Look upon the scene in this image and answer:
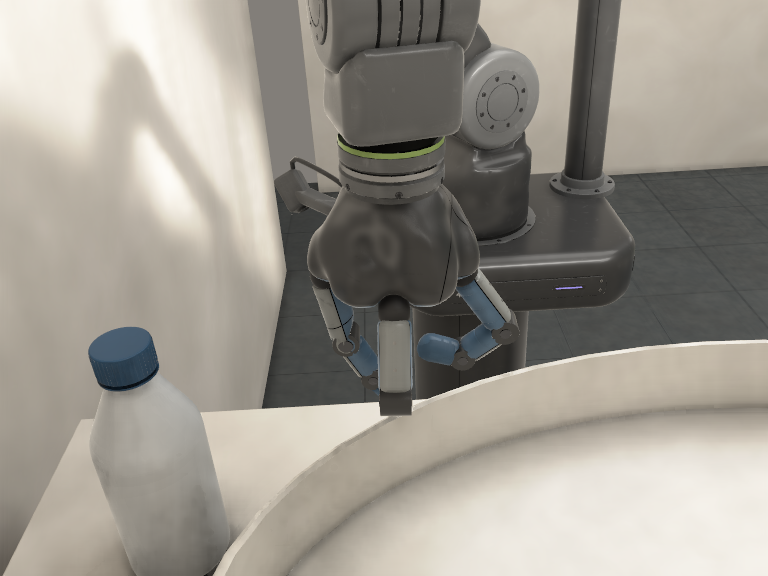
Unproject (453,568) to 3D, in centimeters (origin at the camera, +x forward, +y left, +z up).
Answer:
(47.8, -4.7, -18.8)

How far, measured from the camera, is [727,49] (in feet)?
9.400

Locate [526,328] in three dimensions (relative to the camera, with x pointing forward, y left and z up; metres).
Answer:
(1.031, -0.206, -0.059)

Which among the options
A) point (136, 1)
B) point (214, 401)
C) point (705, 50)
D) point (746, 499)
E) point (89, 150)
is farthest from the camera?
point (705, 50)

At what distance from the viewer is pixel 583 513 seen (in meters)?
0.511

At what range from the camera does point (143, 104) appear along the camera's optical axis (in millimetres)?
1103

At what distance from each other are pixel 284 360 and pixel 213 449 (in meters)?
1.526

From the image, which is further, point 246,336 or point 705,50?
point 705,50

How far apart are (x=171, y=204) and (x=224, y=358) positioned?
434 millimetres

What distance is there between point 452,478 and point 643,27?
107.89 inches

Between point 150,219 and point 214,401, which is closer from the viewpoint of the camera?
point 150,219

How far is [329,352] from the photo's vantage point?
213.1 cm

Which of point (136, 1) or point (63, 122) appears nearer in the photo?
point (63, 122)

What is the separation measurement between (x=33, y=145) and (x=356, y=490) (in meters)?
0.516

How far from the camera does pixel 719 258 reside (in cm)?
247.7

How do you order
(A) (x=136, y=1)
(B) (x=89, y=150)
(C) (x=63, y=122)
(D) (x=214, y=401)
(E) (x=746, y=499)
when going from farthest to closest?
(D) (x=214, y=401)
(A) (x=136, y=1)
(B) (x=89, y=150)
(C) (x=63, y=122)
(E) (x=746, y=499)

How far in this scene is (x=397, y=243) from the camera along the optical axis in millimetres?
384

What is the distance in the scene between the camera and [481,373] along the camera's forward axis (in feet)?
3.309

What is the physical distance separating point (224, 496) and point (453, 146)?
509 millimetres

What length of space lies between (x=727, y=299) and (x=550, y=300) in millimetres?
1641

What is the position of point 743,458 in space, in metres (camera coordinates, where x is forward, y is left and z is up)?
(0.546, -0.275, -0.131)

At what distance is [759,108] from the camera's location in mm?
2996

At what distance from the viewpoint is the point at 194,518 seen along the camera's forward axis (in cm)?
45.9
